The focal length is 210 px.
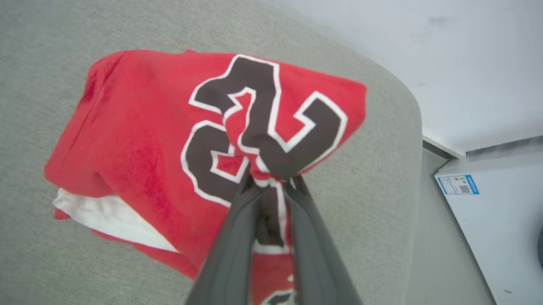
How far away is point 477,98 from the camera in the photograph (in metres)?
0.510

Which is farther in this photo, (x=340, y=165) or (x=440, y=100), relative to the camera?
(x=440, y=100)

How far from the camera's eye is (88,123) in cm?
14.1

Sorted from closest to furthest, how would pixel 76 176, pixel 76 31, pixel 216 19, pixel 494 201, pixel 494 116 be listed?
pixel 76 176 → pixel 76 31 → pixel 216 19 → pixel 494 116 → pixel 494 201

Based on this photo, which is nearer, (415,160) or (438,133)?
(415,160)

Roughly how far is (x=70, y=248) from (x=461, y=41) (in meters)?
0.673

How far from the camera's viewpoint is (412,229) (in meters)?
0.263

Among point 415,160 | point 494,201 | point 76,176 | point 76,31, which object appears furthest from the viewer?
point 494,201

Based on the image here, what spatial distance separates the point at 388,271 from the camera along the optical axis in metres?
0.238

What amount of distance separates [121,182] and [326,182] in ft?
0.629

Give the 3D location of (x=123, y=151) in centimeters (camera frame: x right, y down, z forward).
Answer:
(-9.4, 0.2, 13.1)

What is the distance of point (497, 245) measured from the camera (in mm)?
728

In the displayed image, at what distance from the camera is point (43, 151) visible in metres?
0.164

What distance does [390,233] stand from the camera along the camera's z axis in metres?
0.249

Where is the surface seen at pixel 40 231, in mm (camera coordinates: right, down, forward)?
(-181, 66, 154)

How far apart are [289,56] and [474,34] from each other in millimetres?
408

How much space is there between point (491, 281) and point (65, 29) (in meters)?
1.430

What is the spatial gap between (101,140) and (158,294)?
134mm

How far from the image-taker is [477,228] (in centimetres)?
77.6

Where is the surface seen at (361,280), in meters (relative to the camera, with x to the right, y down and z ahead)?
(0.102, 0.146, 0.225)

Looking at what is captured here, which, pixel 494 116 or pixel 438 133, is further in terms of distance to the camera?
pixel 438 133

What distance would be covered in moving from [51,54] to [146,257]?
20.6 cm

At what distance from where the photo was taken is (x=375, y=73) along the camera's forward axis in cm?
31.8
